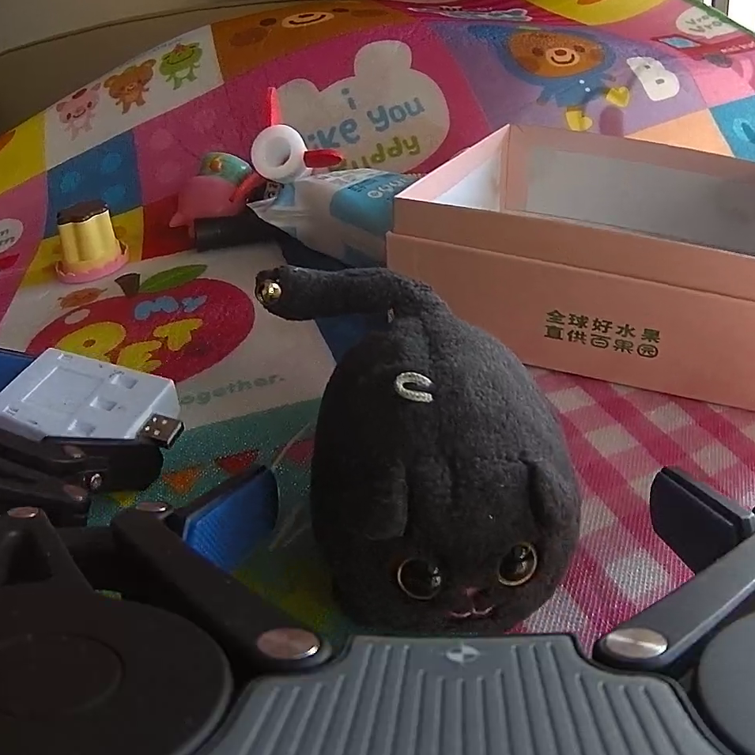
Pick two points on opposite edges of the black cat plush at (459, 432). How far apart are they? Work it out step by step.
True size ≈ 5.7 cm
Edge pixels: (310, 468), (554, 410)
Size in pixels = √((554 - 310)² + (468 - 410)²) = 251 px
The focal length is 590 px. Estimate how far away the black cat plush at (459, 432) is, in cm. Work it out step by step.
Depth = focal length × true size / size in pixels = 590 × 5.7 / 251 = 13.4 cm
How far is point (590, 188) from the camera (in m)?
0.407
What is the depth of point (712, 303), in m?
0.219
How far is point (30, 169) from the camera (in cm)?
44.4
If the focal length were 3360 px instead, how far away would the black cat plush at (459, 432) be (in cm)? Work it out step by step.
Depth = focal length × true size / size in pixels = 3360 × 5.7 / 251 = 76.3 cm
